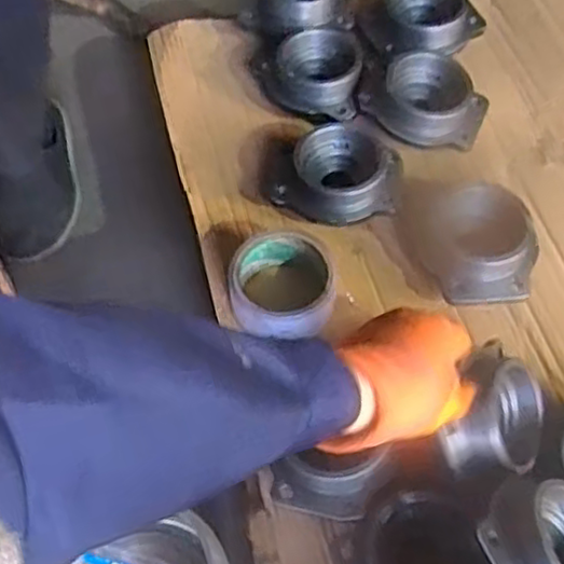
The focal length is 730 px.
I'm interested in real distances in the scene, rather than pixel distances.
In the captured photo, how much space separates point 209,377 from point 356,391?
0.117m

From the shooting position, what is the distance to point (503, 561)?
0.464m

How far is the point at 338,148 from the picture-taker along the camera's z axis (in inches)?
28.85

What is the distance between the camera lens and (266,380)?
0.339 meters

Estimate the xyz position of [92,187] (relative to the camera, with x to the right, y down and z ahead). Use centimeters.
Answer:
(-23.3, -11.5, 90.5)

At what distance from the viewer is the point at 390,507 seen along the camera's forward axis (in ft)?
1.735

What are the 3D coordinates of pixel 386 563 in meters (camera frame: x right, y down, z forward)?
(0.079, 0.211, 0.536)

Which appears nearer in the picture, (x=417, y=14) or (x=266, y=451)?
(x=266, y=451)

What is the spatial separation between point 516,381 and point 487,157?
30.9cm

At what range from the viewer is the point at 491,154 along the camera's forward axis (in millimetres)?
787

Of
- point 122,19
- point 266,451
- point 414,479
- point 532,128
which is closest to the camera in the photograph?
point 266,451

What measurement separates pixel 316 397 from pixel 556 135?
0.547m

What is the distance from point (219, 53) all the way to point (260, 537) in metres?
0.551

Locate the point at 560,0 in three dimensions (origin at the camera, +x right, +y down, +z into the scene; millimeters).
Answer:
(310, -312, 878)

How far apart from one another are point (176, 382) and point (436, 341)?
0.206 metres

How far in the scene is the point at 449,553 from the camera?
526mm

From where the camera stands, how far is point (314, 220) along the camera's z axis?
0.713 metres

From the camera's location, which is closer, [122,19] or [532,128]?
[532,128]

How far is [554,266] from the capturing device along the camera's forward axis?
709 mm

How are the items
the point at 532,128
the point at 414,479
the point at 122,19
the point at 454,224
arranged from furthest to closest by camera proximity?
the point at 122,19
the point at 532,128
the point at 454,224
the point at 414,479

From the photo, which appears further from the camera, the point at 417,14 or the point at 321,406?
the point at 417,14

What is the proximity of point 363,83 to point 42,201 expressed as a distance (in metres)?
0.390

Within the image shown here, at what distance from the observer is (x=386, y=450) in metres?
0.539
